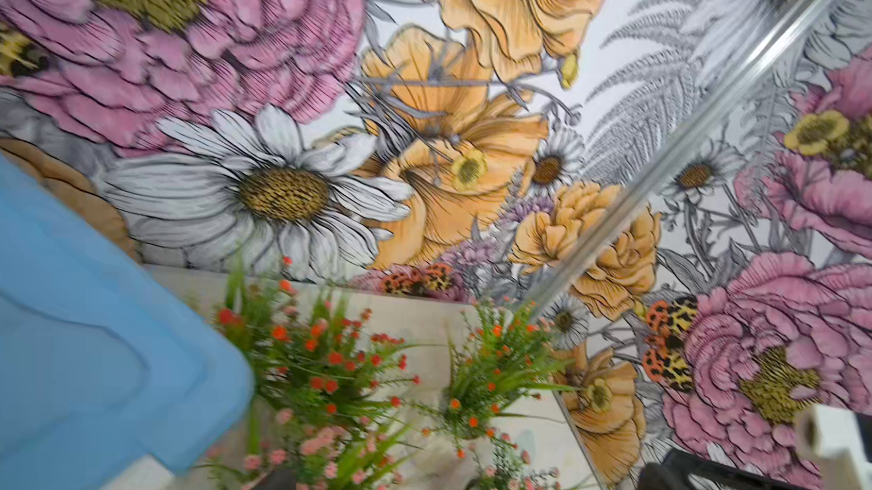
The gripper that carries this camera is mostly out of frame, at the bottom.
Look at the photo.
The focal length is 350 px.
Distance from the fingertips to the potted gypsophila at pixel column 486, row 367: 33.2 cm.
